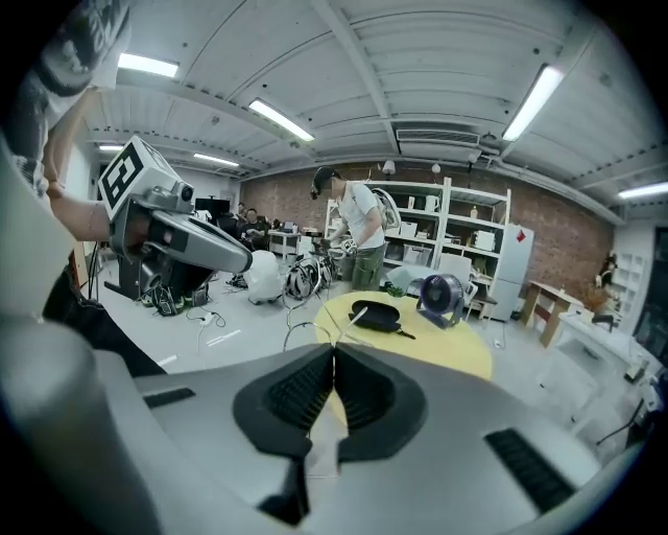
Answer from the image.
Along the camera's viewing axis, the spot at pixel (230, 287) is 2.10 meters out.
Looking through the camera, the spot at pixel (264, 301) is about 1.93 meters away.
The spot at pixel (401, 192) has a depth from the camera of 2.62 meters.
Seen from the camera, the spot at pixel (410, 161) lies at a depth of 2.54 meters.
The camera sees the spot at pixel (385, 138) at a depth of 2.43 meters.
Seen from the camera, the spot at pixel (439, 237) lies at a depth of 2.03 meters.
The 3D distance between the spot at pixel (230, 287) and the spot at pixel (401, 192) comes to 3.29 meters.
